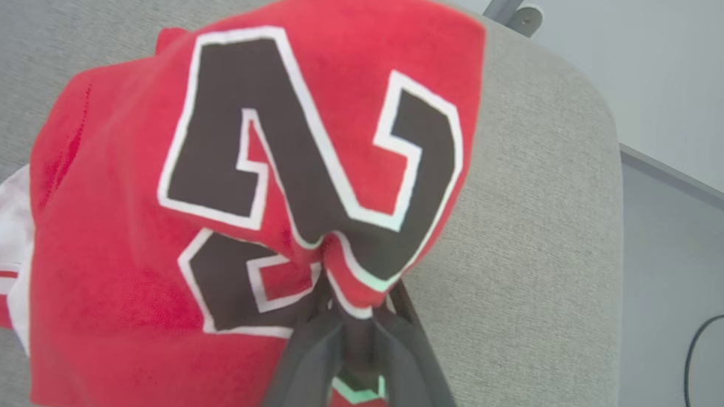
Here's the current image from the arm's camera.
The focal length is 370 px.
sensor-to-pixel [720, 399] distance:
68.9 centimetres
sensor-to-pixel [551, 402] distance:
23.8 centimetres
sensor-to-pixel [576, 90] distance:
36.6 centimetres
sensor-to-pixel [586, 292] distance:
27.5 centimetres
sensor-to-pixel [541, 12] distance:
55.2 centimetres
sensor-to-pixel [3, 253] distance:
15.5 centimetres
